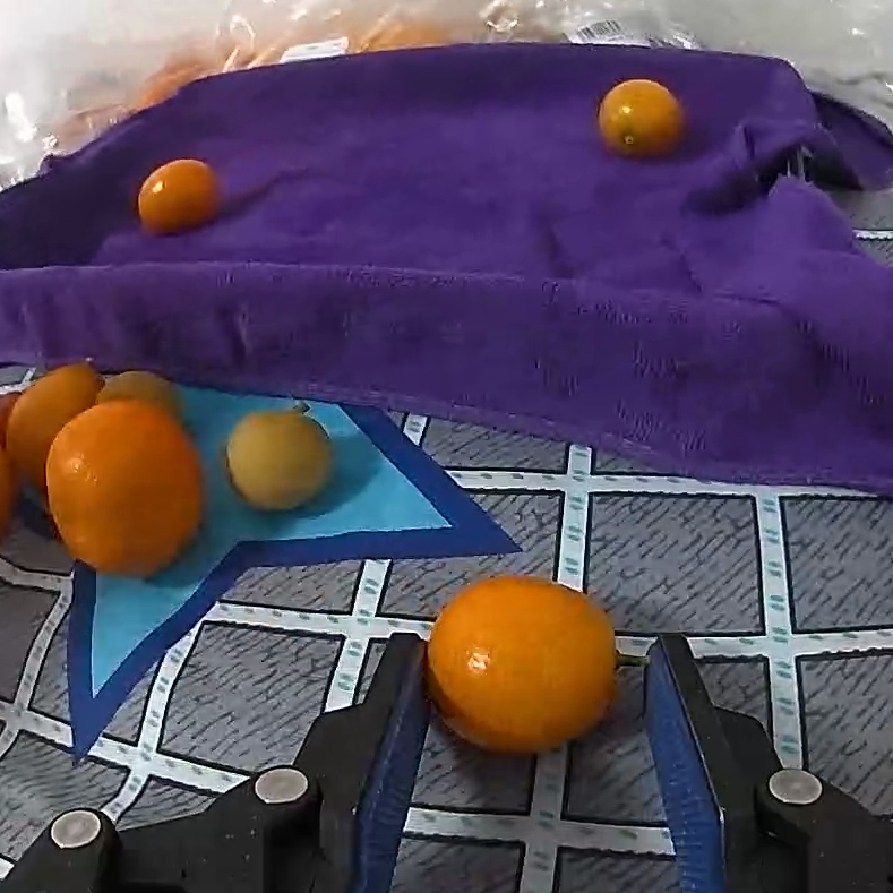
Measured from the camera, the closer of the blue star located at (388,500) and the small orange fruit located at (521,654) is the small orange fruit.
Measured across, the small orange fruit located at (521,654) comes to 3 cm.
